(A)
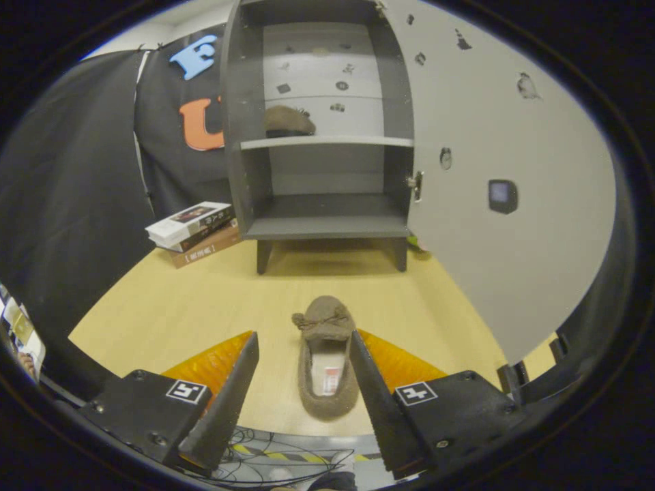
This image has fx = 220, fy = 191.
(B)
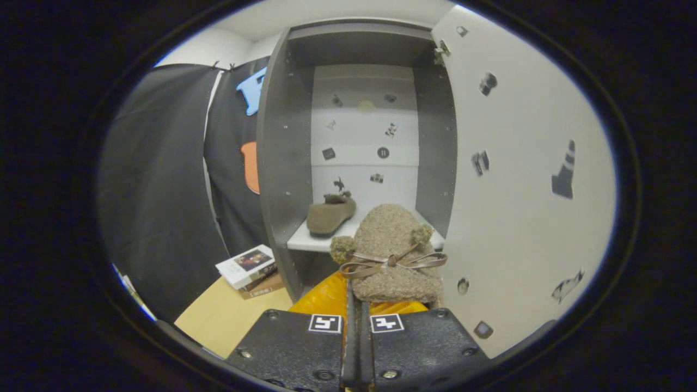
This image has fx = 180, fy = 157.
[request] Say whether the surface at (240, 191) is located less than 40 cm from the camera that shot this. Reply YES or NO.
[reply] NO
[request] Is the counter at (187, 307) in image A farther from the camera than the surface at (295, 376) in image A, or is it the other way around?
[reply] counter at (187, 307) in image A
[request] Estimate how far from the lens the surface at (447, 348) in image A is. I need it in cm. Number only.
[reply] 29.9
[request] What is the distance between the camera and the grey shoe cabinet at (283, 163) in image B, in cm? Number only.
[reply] 35.5
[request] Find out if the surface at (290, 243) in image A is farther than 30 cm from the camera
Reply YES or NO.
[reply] YES
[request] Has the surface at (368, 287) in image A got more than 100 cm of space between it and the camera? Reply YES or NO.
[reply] NO
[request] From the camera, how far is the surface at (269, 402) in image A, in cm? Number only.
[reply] 21.8
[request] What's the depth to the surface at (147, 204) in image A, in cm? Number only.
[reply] 81.1
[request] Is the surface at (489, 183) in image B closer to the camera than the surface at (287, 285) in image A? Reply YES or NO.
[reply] YES
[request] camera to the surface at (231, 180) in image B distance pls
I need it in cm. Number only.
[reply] 79.7
